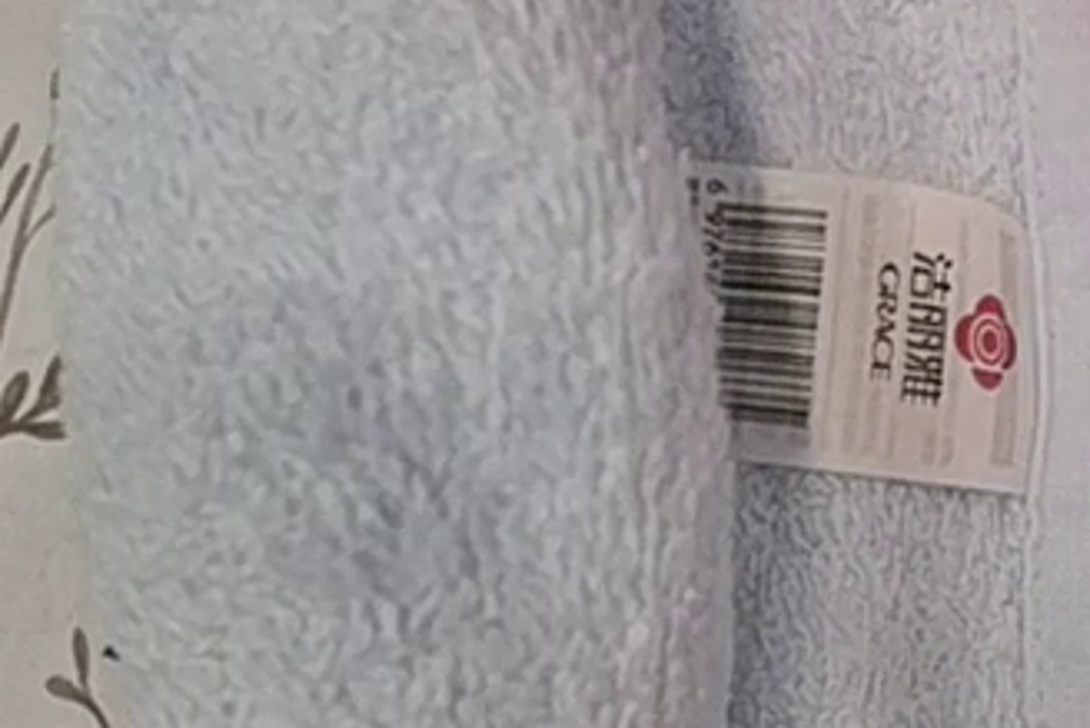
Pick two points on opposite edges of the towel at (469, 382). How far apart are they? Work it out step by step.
Real size ≈ 4.3 cm
Edges: (71, 410), (717, 366)
Apparent size = √((717 - 71)² + (410 - 366)²) = 647 px
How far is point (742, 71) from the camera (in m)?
0.132
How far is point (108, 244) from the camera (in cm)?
7.5
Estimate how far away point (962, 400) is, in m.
0.121
